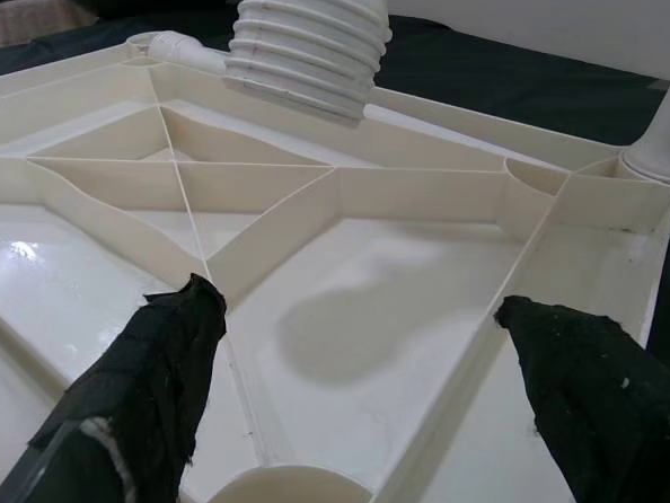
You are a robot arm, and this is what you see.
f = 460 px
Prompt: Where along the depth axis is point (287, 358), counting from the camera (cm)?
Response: 17.2 centimetres.

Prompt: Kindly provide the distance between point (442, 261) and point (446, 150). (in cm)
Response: 8.8 centimetres.

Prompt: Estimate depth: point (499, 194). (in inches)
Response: 9.2 inches.

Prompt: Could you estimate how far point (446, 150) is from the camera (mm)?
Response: 274 millimetres.

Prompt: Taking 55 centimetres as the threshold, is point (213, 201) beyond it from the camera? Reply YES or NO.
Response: NO.

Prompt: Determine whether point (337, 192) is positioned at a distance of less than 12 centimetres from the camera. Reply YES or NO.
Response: NO.

